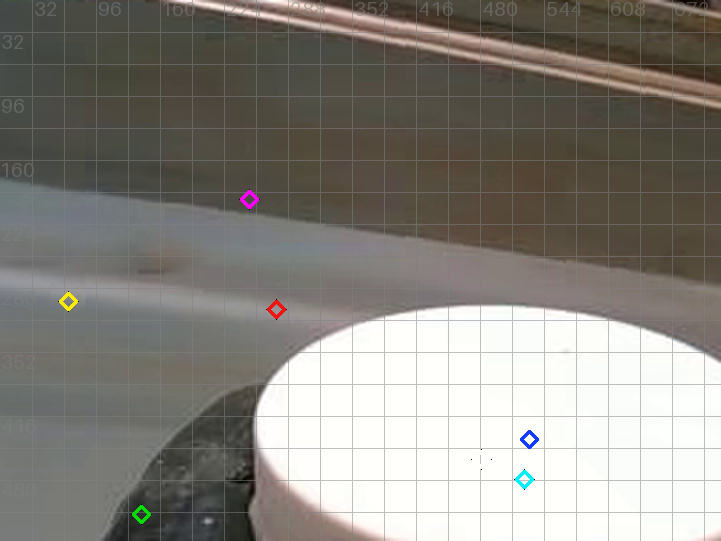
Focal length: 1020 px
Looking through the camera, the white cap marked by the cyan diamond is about 63 mm away.
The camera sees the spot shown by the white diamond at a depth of 65 mm.
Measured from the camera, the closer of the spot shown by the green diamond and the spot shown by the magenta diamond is the spot shown by the green diamond.
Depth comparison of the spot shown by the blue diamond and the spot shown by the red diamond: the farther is the spot shown by the red diamond.
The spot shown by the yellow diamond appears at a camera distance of 136 mm.
